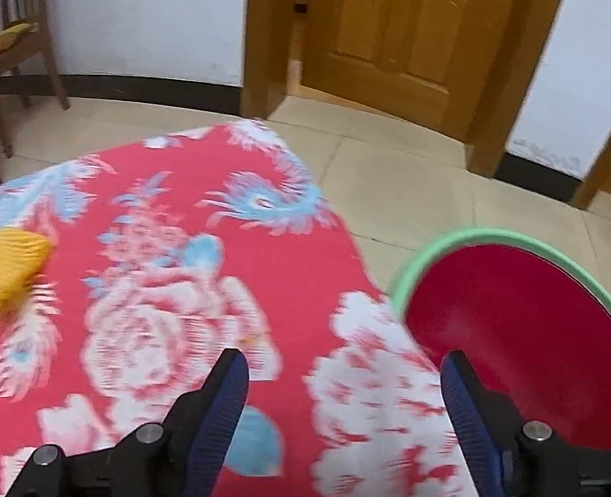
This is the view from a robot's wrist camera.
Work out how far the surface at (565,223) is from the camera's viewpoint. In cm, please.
117.4 cm

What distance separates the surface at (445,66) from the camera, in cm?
129.9 cm

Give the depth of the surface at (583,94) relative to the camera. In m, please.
0.959 m

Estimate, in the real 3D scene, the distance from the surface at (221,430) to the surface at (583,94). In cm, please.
139.0 cm

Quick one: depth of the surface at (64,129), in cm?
138.0 cm

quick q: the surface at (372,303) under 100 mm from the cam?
No

